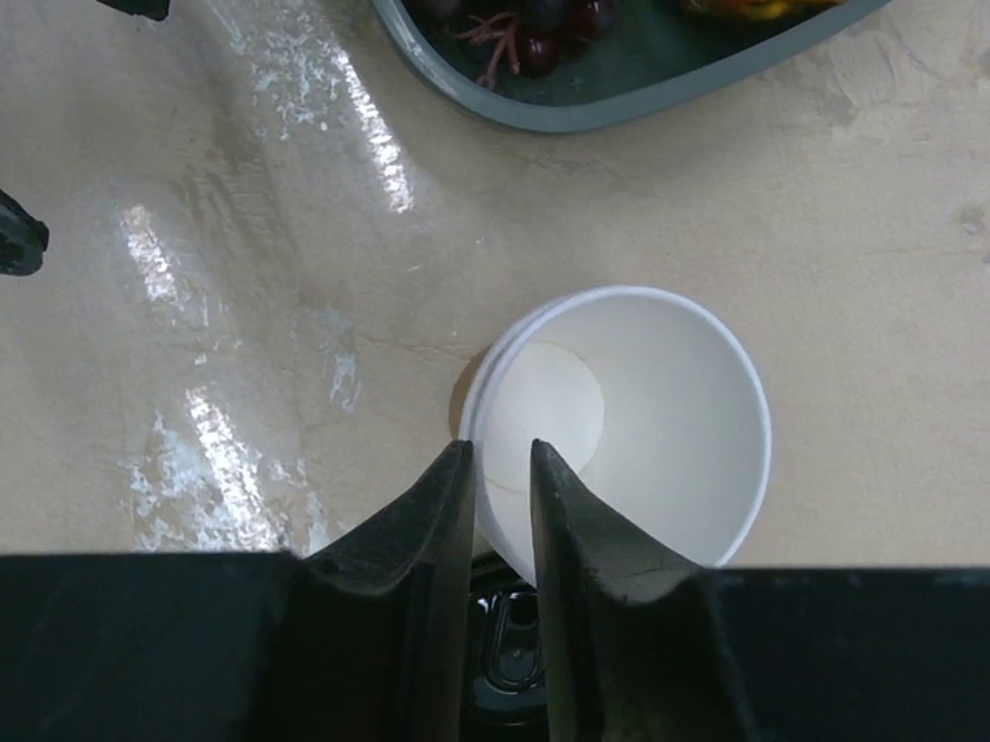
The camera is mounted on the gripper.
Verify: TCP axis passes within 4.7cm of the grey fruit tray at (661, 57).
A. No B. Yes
A.
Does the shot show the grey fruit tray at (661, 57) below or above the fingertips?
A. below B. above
B.
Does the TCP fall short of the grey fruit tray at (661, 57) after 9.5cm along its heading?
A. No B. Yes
B.
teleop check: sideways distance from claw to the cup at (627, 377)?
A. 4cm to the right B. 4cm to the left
A.
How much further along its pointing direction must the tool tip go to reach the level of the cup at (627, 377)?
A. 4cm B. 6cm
B.
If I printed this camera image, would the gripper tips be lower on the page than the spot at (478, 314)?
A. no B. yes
B.
